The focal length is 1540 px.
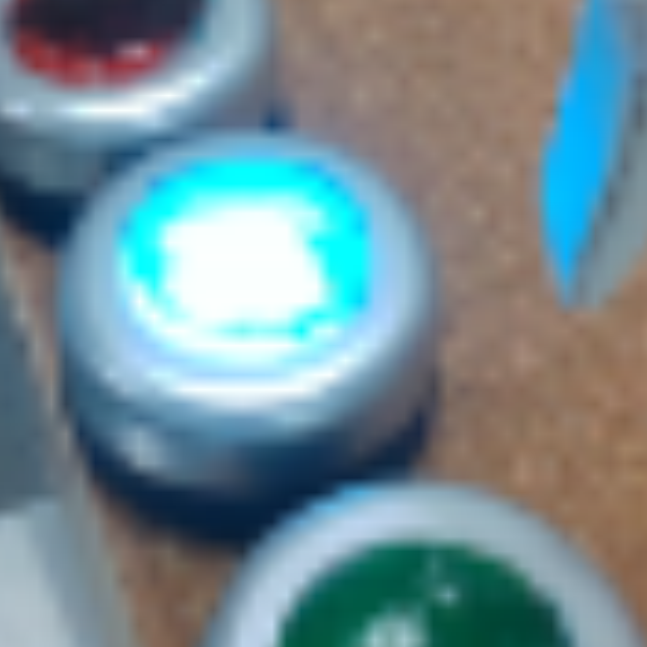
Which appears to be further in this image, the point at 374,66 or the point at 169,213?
the point at 374,66

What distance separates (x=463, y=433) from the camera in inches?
11.39

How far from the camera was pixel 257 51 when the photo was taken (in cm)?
30.4

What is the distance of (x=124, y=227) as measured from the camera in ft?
0.872

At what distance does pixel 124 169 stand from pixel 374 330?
0.225ft

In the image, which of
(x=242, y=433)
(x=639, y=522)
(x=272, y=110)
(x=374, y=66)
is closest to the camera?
(x=242, y=433)

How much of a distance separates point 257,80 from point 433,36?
0.215ft

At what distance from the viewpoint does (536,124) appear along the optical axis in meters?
0.337

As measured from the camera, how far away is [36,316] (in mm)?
311

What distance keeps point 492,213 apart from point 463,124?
2.6 cm

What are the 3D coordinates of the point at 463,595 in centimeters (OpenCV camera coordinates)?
(2.0, 3.8, 22.5)

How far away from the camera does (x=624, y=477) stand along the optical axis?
0.283 meters

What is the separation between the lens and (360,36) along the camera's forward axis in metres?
0.357

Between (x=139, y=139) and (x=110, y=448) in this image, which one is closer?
(x=110, y=448)

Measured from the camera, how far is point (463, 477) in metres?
0.284

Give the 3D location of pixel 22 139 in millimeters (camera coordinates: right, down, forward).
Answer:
(-59, -36, 299)

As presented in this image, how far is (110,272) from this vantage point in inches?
10.34

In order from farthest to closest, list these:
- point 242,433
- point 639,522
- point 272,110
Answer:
point 272,110, point 639,522, point 242,433

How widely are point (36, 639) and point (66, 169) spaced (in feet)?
1.584

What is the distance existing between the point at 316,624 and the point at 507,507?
3.7 centimetres

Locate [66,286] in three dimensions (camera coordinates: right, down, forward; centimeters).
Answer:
(-4.4, -0.6, 26.5)

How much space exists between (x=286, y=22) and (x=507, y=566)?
174mm

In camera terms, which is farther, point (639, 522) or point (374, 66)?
point (374, 66)
